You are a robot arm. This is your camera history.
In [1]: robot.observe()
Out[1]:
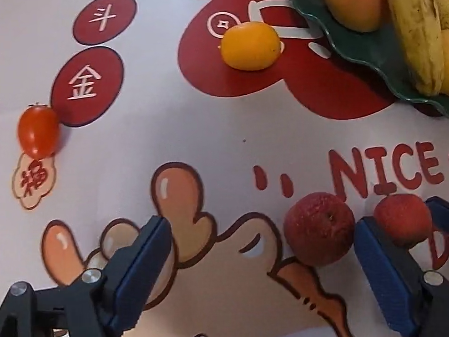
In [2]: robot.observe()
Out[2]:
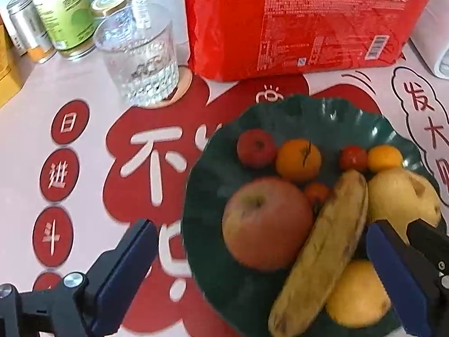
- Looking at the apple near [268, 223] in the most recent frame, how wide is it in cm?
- Approximately 6.0 centimeters.
